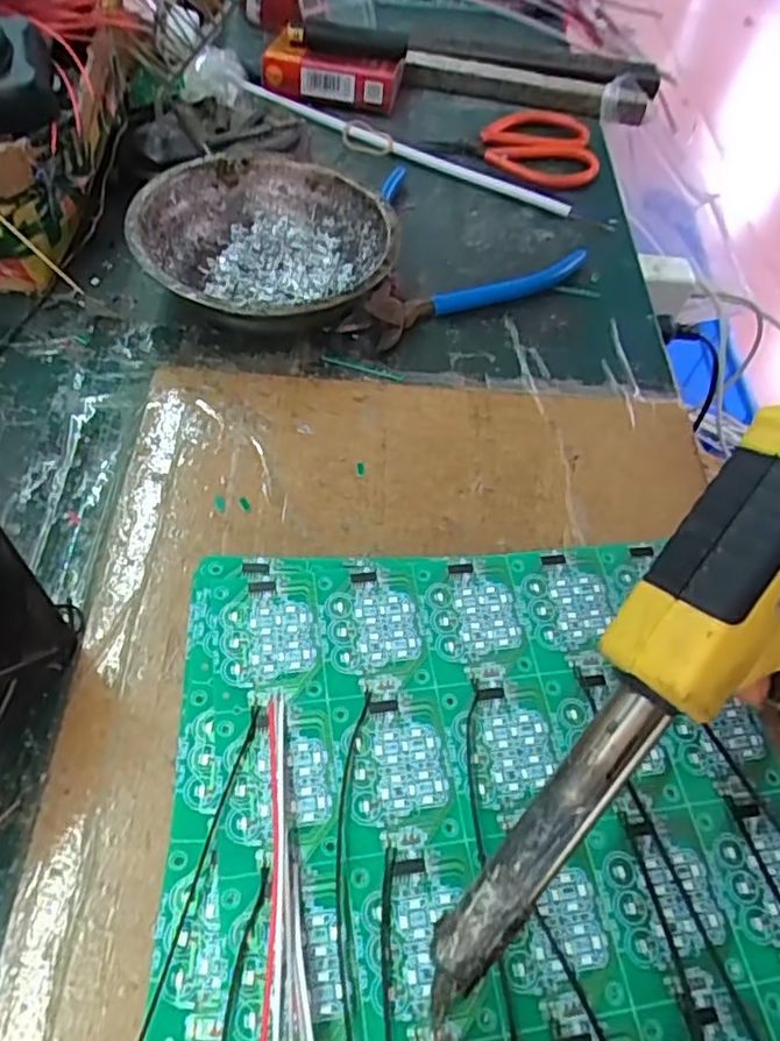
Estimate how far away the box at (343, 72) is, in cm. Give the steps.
Opposite edges: (263, 53), (402, 78)
True size ≈ 9.5 cm
Size in the image = √((402 − 263)² + (78 − 53)²) = 141 px
Focal length ≈ 700 px
Distance = focal length × true size ÷ size in the image = 700 × 9.5 ÷ 141 = 47.2 cm
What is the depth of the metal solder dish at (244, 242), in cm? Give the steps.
Opposite edges: (125, 241), (399, 241)
True size ≈ 13.8 cm
Size in the image = 399 − 125 = 274 px
Distance = focal length × true size ÷ size in the image = 700 × 13.8 ÷ 274 = 35.3 cm
